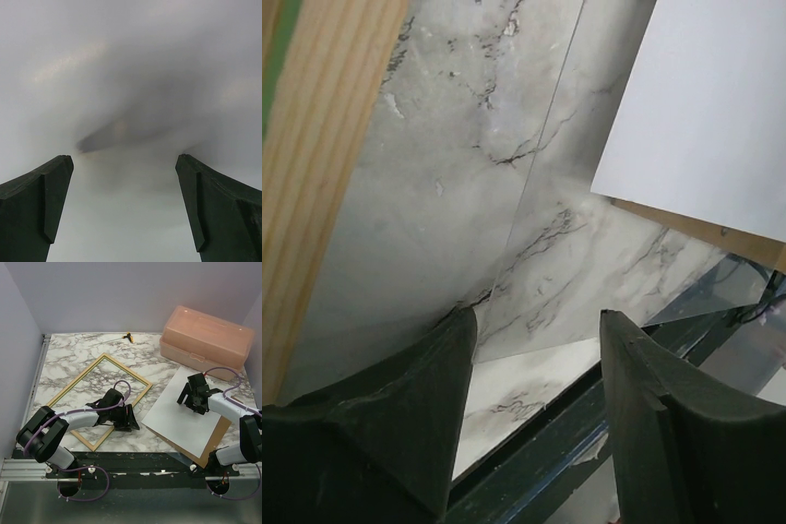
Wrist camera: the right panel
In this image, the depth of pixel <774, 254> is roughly 36 centimetres.
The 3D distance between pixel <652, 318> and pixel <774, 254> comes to 18 centimetres.
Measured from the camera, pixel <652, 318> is 27 centimetres away.
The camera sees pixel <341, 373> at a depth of 13 centimetres.
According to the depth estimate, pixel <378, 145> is 10 centimetres from the camera.
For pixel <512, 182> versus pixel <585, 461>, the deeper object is pixel <585, 461>.
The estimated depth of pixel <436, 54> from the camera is 10 centimetres.
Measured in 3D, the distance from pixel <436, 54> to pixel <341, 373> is 9 centimetres.
